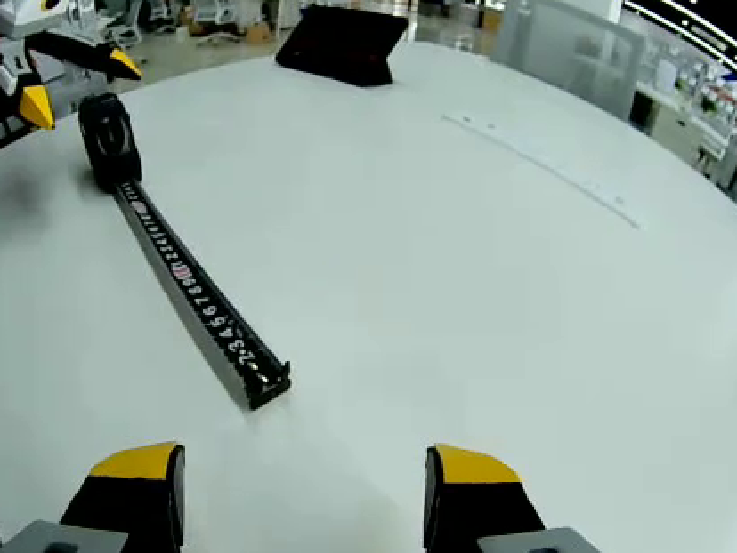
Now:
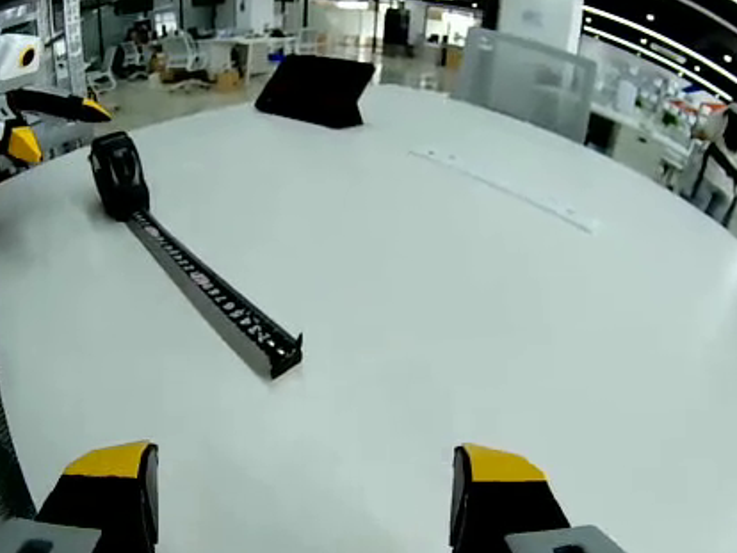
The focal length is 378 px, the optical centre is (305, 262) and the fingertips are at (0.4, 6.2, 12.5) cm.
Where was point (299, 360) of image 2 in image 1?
[285, 387]
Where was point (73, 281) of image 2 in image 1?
[51, 265]
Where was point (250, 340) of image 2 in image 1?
[228, 360]
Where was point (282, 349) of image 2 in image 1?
[265, 375]
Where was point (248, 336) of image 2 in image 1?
[226, 355]
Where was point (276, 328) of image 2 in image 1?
[262, 347]
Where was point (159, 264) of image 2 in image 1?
[141, 247]
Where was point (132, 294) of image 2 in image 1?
[109, 283]
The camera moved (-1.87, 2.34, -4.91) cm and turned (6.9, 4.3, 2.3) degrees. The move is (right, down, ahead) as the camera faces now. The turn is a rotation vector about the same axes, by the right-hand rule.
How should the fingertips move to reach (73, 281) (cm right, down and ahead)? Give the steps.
Same point in image 1: (51, 265)
Lens distortion: too large to triangulate
Estimated depth ≈ 28.7 cm
Right of the camera ≈ -20.3 cm
Down from the camera ≈ 1.7 cm
Offset = (right, down, depth) − fingertips = (-20.3, 1.7, 28.7) − (0.4, 6.2, 12.5) = (-20.7, -4.5, 16.2) cm
Between the fingers? no
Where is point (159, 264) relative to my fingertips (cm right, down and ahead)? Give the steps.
Same point in image 1: (141, 247)
Lens distortion: small
Without the rotation = (141, 247) rotated by (-6.9, -4.3, -2.3) degrees = (106, 300)
Disparity in x = 106 − 159 = -53 px
Pixels from centre = 106 − 305 = -199 px
Depth = (focal length × move right − pixels from centre × move ahead) / disparity = (378 × (-1.87) − (-199) × (-4.91)) / (-53) = (-706.86 − 977.09) / (-53) = -1683.95 / (-53) = 31.8 cm
Right of the camera ≈ -12.9 cm
Down from the camera ≈ 0.2 cm
Offset = (right, down, depth) − fingertips = (-12.9, 0.2, 31.8) − (0.4, 6.2, 12.5) = (-13.3, -6.0, 19.3) cm
Between the fingers? no
